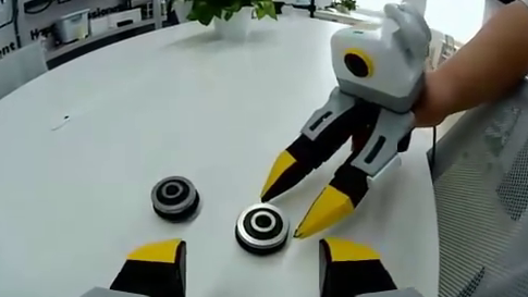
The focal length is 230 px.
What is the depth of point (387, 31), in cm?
13.8
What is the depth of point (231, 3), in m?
0.689
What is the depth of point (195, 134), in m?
0.297
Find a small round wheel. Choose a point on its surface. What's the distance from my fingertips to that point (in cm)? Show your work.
Where the fingertips would meet: at (269, 244), depth: about 11.6 cm
Small round wheel: at (262, 225), depth: about 17.1 cm
Forward = object depth - fingertip depth = 17.1 - 11.6 = 5.5 cm
Right of the fingertips: about -0.3 cm
Down from the fingertips: about 1.1 cm
Straight-line distance = sqrt(forward^2 + right^2 + down^2) = sqrt(5.5^2 + (-0.3)^2 + 1.1^2) = 5.6 cm
